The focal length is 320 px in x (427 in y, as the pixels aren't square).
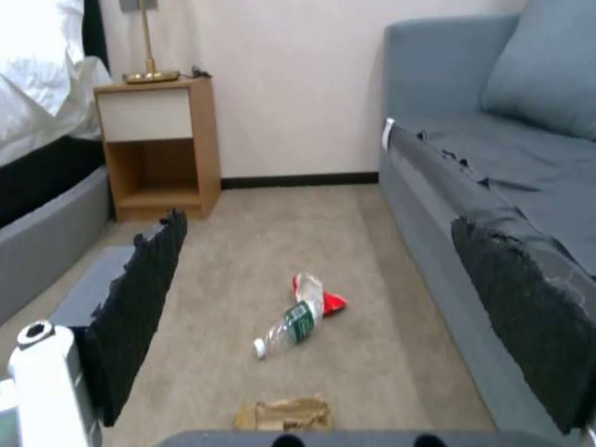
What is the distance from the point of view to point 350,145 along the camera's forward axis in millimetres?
1622

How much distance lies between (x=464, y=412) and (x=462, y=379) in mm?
74

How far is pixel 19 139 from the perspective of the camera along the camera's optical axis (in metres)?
0.934

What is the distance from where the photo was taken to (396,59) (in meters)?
1.373

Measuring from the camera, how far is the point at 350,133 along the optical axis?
63.22 inches

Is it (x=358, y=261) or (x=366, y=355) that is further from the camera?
(x=358, y=261)

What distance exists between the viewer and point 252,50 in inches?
59.65

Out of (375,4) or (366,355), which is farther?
(375,4)

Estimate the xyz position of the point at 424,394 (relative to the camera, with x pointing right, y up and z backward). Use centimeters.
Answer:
(26.4, -26.8, -66.8)

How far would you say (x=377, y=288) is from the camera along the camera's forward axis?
0.963 metres

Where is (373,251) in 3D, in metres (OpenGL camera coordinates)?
(0.263, -0.074, -1.128)

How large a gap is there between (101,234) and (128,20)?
781 mm

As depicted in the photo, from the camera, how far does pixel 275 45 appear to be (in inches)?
59.33

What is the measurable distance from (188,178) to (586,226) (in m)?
1.517

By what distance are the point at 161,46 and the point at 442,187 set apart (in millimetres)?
1380

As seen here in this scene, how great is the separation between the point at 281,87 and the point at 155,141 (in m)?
0.656

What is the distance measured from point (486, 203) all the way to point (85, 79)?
148.7 centimetres

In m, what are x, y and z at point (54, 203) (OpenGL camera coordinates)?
(-0.812, 0.050, -1.041)

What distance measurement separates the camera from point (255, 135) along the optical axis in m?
1.618

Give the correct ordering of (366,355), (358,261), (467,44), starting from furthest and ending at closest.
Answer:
(467,44)
(358,261)
(366,355)

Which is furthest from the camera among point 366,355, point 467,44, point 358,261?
point 467,44

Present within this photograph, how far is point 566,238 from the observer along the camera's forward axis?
0.452 metres

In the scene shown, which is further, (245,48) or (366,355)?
(245,48)
